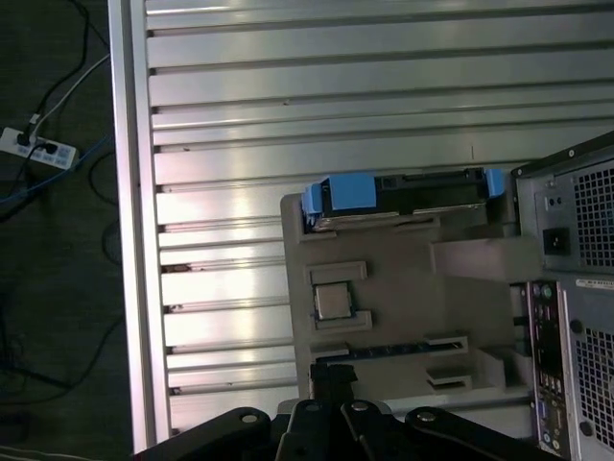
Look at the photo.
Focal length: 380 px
- Along the viewing direction, how far away is the disk at 402,198? (Unit: mm) Use a full sentence.
- In this image, the depth of the disk at 402,198 is roughly 225 mm.
- Along the viewing direction, how far away is the grey stand at 385,288? (Unit: mm) Use a full sentence.
- In this image, the depth of the grey stand at 385,288 is roughly 370 mm.
- Along the viewing direction, how far away is pixel 286,87? (Unit: mm) Use a full sentence.
- In this image, the depth of pixel 286,87 is roughly 385 mm.
- Along the viewing direction, how far away is pixel 377,338? (Unit: mm) Use a full sentence.
- In this image, the depth of pixel 377,338 is roughly 368 mm.
- Along the viewing direction, how far away is pixel 115,370? (Unit: mm) Use a full sentence.
- In this image, the depth of pixel 115,370 is roughly 1177 mm.
- Along the viewing direction, how far away is pixel 504,148? (Unit: mm) Use a full sentence.
- In this image, the depth of pixel 504,148 is roughly 387 mm.
- What is the true 3D distance from the disk at 402,198 to the grey stand at 385,288? (Unit: mm) Use a full sentence.
- The distance separating the disk at 402,198 and the grey stand at 385,288 is roughly 163 mm.
